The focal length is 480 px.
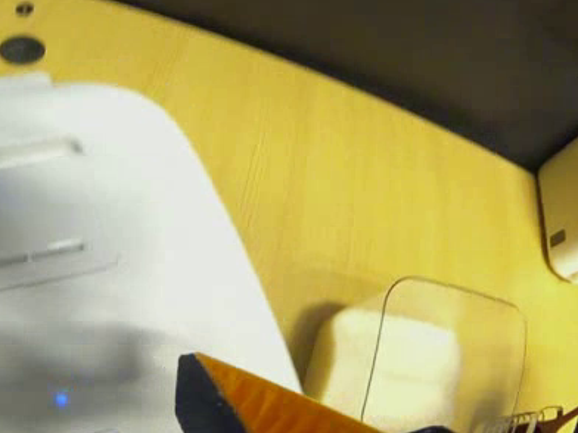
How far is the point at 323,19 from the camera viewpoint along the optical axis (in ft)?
1.628

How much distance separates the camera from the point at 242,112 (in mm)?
542

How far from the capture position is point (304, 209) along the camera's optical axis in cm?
52.2

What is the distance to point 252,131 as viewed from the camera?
1.762 ft

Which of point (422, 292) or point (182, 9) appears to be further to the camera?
point (182, 9)

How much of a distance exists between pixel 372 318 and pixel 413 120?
0.365m

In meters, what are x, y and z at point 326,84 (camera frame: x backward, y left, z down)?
(-0.624, -0.060, -0.194)

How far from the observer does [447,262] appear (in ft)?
1.937

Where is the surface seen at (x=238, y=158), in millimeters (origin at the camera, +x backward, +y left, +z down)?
(-515, 55, -72)

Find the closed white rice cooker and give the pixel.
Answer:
(12, 262)

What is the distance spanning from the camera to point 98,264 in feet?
0.584

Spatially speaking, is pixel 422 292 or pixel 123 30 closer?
pixel 422 292

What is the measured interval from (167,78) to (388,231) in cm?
33.2

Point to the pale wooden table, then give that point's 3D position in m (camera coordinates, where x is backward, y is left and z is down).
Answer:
[323, 130], at (-0.587, -0.047, -0.117)

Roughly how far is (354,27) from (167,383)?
0.468 metres

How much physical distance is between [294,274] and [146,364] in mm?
318

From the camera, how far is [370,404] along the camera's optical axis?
0.436 meters

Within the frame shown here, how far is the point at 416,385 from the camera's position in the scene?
478mm

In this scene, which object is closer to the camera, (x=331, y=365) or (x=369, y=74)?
(x=331, y=365)
